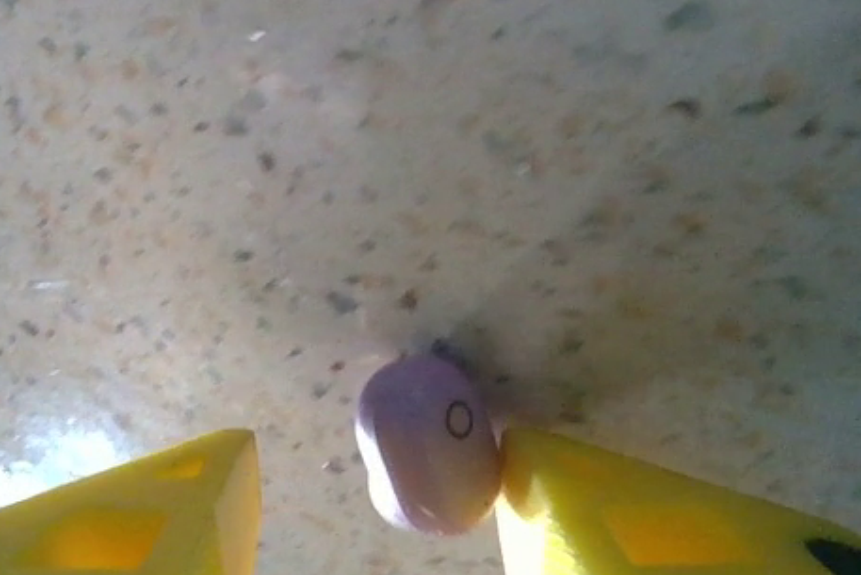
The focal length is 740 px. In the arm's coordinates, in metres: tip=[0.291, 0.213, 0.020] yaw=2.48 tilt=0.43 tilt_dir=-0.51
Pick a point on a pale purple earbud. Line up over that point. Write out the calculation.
Pale purple earbud: at (424, 430)
Spot straight below the gripper: (377, 466)
Error right in the image ~ 0.006 m
Error up in the image ~ 0.010 m
Image right, in the arm's axes = (cos(yaw), sin(yaw)) = (cos(2.48), sin(2.48)) = (-0.789, 0.614)
Image up, in the arm's axes = (-sin(yaw), cos(yaw)) = (-0.614, -0.789)
Move = error right * image right + error up * image up = 0.006 * (-0.789, 0.614) + 0.010 * (-0.614, -0.789) = (-0.011, -0.004) m
Target = tip + move = (0.291, 0.213) + (-0.011, -0.004) = (0.280, 0.209) m
Length of the move = sqrt((-0.011)**2 + (-0.004)**2) = 0.012 m
Lined up before the move (within 0.02 m)? 0.012 < 0.02, so yes
